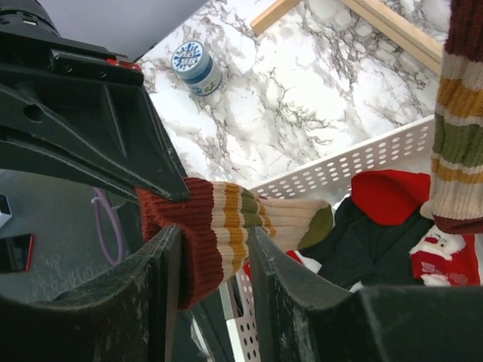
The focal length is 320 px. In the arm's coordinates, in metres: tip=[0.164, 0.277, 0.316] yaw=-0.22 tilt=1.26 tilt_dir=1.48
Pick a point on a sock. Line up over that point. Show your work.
Sock: at (444, 258)
Where the gripper would land: (236, 243)
Gap right in the picture ≈ 0.137 m
Gap up in the picture ≈ 0.014 m (measured in the arm's xy plane; from this camera angle, the point appears below the landing spot)
Picture right, in the arm's axes = (cos(yaw), sin(yaw)) = (cos(-0.22), sin(-0.22)) = (0.976, -0.218)
Picture up, in the arm's axes = (-sin(yaw), cos(yaw)) = (0.218, 0.976)
Move = gap right × picture right + gap up × picture up = 0.137 × (0.976, -0.218) + 0.014 × (0.218, 0.976) = (0.137, -0.016) m
New position = tip + move = (0.164, 0.277) + (0.137, -0.016) = (0.301, 0.261) m
Distance to move = √(0.137² + (-0.016)²) = 0.138 m
Already lined up (within 0.02 m)? 0.138 ≥ 0.02, so no
